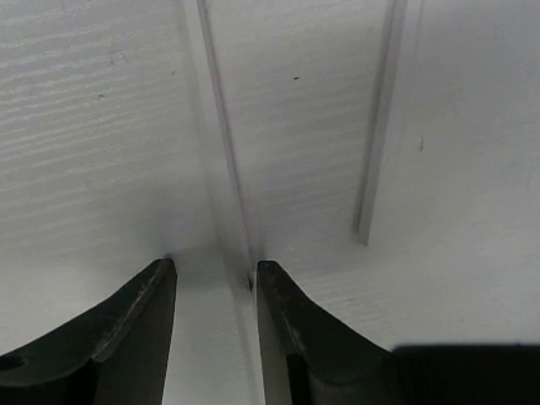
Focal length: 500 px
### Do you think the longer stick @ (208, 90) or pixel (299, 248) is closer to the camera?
Looks like the longer stick @ (208, 90).

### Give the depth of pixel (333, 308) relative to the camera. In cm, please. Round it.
It's 16 cm away.

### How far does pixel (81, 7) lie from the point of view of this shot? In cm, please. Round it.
12 cm or so.

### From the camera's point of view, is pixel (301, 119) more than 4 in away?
yes

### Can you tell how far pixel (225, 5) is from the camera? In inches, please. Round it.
I'd estimate 5 in.

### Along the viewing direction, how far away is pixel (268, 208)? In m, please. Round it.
It's 0.15 m away.

